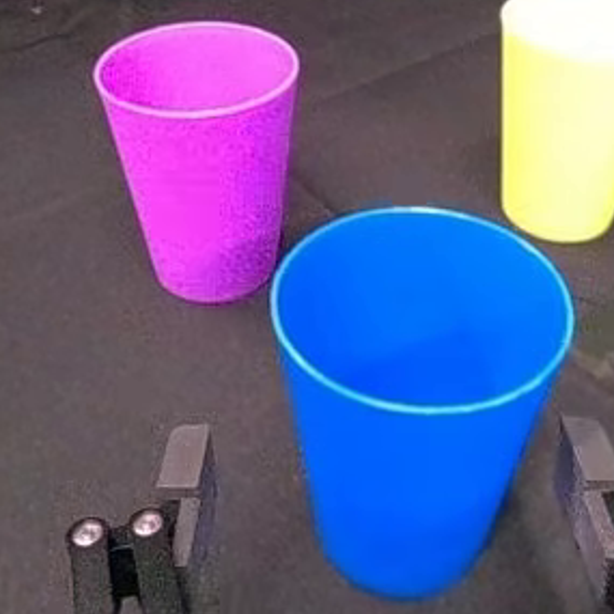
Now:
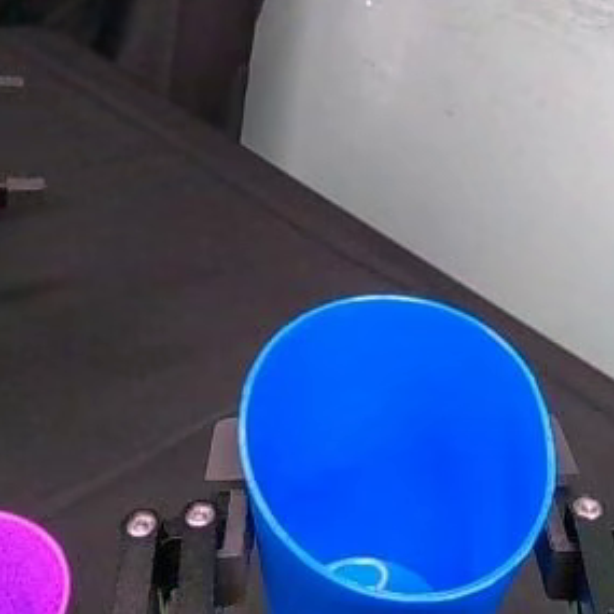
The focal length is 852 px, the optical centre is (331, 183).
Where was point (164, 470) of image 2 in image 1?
[365, 96]
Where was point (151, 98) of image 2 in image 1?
out of view
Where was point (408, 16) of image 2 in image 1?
out of view
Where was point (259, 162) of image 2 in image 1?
out of view
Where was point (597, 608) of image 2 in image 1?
on the gripper
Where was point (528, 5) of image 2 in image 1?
out of view
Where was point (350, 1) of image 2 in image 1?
out of view
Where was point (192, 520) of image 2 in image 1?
on the gripper
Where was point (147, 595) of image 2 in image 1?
on the gripper
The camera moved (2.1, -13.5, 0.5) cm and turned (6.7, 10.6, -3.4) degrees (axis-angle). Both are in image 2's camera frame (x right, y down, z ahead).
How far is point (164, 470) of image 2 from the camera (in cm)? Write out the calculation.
Match in image 1: (365, 96)
Lens distortion: small
Without the rotation = (365, 96) rotated by (-6.7, -10.6, 3.4) degrees = (209, 193)
Parallax in y = 193 - 470 = -277 px
Pixels from centre = 193 - 183 = 10 px
Depth = (focal length * move down - pixels from centre * move ahead) / parallax = (852 * (-13.5) - 10 * 0.5) / (-277) = (-11502 - 5) / (-277) = -11507 / (-277) = 41.5 cm
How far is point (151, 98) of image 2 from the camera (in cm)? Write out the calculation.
Match in image 1: out of view, so can't triangulate
Estimated depth: about 80.2 cm
